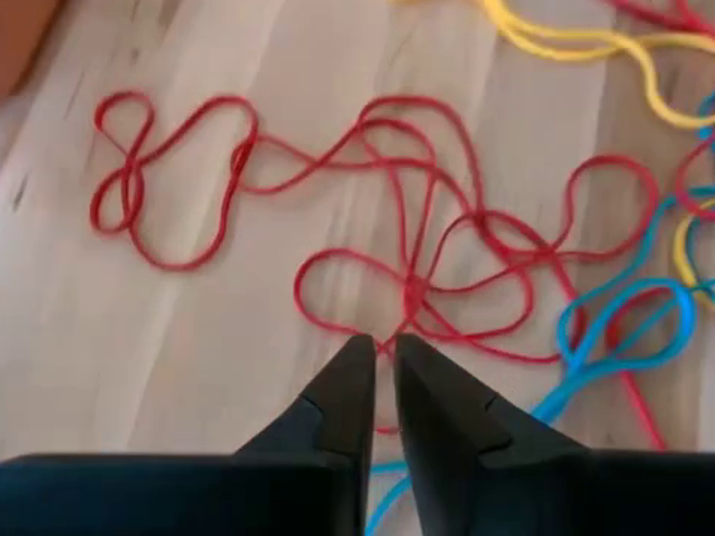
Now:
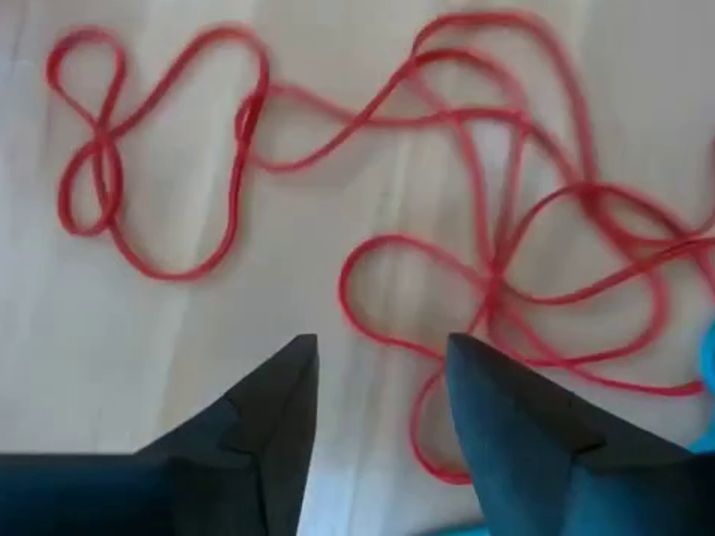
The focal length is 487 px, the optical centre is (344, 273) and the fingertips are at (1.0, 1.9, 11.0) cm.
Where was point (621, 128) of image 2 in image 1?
[502, 175]
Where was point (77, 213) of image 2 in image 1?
[104, 217]
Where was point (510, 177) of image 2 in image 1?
[425, 206]
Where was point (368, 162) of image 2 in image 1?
[324, 191]
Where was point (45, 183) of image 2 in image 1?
[82, 196]
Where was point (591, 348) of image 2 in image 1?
[483, 327]
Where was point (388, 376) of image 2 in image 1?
[329, 356]
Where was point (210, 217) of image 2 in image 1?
[205, 225]
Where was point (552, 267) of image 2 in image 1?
[454, 269]
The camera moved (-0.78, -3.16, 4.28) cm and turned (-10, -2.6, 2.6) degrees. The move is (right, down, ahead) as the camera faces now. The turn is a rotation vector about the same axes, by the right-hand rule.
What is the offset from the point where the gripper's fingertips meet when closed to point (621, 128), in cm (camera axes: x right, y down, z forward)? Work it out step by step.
In image 1: (502, 175)
Lens distortion: small
Without the rotation = (502, 175) rotated by (10, 2.6, -2.6) degrees = (529, 72)
Disparity in x = 529 - 621 = -92 px
Pixels from centre = 529 - 344 = 185 px
Depth = (focal length * move right - pixels from centre * move ahead) / disparity = (487 * (-0.78) - 185 * 4.28) / (-92) = (-379.86 - 791.8) / (-92) = -1171.66 / (-92) = 12.7 cm
Right of the camera = (x - centre x) * depth / focal length = (621 - 344) * 12.7 / 487 = 7.2 cm
Down from the camera = (y - centre y) * depth / focal length = (128 - 273) * 12.7 / 487 = -3.8 cm
Offset = (right, down, depth) - fingertips = (7.2, -3.8, 12.7) - (1.0, 1.9, 11.0) = (6.2, -5.7, 1.7) cm
Would the fingertips close on that exact spot? no
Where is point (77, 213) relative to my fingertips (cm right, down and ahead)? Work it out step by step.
In image 1: (104, 217)
Lens distortion: small
Without the rotation = (104, 217) rotated by (10, 2.6, -2.6) degrees = (119, 141)
Disparity in y = 141 - 213 = -72 px
Pixels from centre = 141 - 273 = -132 px
Depth = (focal length * move down - pixels from centre * move ahead) / disparity = (487 * (-3.16) - (-132) * 4.28) / (-72) = (-1538.92 - (-564.96)) / (-72) = -973.96 / (-72) = 13.5 cm
Right of the camera = (x - centre x) * depth / focal length = (77 - 344) * 13.5 / 487 = -7.4 cm
Down from the camera = (y - centre y) * depth / focal length = (213 - 273) * 13.5 / 487 = -1.7 cm
Offset = (right, down, depth) - fingertips = (-7.4, -1.7, 13.5) - (1.0, 1.9, 11.0) = (-8.4, -3.6, 2.5) cm
Would the fingertips close on that exact spot? no
